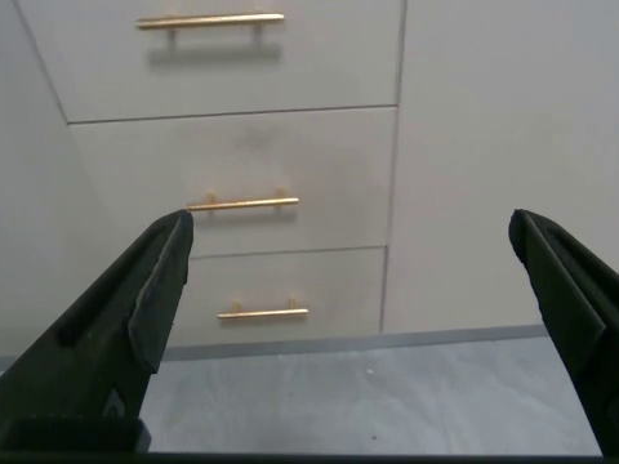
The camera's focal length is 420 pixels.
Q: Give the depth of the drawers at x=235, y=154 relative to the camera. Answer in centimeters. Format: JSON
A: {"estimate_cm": 57.9}
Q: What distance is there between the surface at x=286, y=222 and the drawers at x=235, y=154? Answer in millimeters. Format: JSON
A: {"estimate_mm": 139}
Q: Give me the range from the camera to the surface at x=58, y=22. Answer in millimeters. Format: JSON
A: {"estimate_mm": 465}
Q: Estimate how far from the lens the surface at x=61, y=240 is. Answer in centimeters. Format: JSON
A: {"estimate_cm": 66.7}
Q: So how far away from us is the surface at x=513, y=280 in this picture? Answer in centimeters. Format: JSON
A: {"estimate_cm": 78.5}
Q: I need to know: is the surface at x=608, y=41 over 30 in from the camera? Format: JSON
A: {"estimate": false}
